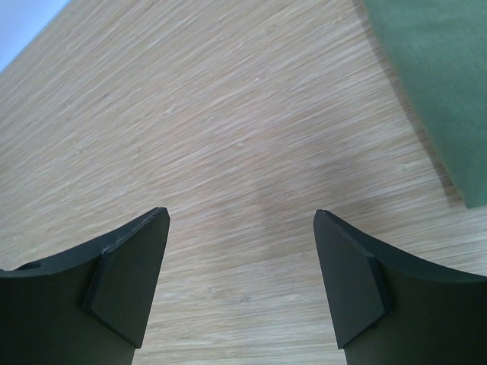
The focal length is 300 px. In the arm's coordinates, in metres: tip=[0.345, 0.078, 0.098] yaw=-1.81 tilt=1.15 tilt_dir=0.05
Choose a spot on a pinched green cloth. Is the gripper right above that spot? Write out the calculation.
Pinched green cloth: pixel (434, 39)
Where the gripper would land: (301, 225)
Gap right in the picture: about 0.093 m
Gap up in the picture: about 0.096 m
Picture right, in the arm's axes = (cos(yaw), sin(yaw)) = (cos(-1.81), sin(-1.81)) = (-0.237, -0.972)
Picture up, in the arm's axes = (-sin(yaw), cos(yaw)) = (0.972, -0.237)
Move = gap right * picture right + gap up * picture up = 0.093 * (-0.237, -0.972) + 0.096 * (0.972, -0.237) = (0.071, -0.113) m
New position = tip + move = (0.345, 0.078) + (0.071, -0.113) = (0.416, -0.035) m
Length of the move = sqrt(0.071^2 + (-0.113)^2) = 0.133 m
Lined up (within 0.02 m)? 0.133 >= 0.02, so no
